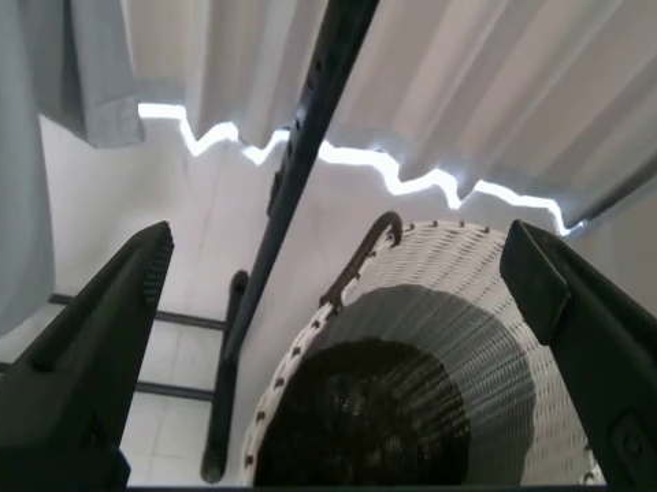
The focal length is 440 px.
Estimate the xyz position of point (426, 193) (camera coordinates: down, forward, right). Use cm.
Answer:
(-15.9, 135.4, 28.9)

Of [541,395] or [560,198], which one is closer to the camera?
[541,395]

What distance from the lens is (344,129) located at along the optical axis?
4.220ft

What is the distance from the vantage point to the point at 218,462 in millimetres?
724

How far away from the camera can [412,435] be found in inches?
33.83

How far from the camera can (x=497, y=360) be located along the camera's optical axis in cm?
75.0

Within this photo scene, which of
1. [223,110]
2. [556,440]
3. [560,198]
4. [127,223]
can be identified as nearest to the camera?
[556,440]

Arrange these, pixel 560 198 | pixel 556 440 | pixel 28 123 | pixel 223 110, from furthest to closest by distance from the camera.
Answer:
1. pixel 560 198
2. pixel 223 110
3. pixel 556 440
4. pixel 28 123

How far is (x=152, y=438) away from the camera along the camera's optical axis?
739 millimetres

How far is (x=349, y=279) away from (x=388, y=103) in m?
0.892

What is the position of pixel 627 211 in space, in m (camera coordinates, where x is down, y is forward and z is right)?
(-0.087, 1.145, 0.742)

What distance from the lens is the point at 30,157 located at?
471 mm

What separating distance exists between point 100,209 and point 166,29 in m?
0.470

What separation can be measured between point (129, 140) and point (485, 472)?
0.731 m

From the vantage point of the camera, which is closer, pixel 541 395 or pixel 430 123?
pixel 541 395

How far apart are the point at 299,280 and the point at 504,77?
729 mm

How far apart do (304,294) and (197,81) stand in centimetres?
59.9

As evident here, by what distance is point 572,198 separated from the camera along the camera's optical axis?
1.461 m

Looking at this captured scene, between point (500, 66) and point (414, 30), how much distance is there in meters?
0.232

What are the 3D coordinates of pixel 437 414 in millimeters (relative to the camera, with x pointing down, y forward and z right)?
(312, 836, 199)

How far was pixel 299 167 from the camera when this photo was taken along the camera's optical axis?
46.3 cm

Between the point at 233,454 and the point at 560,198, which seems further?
the point at 560,198

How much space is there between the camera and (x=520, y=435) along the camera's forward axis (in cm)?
66.1
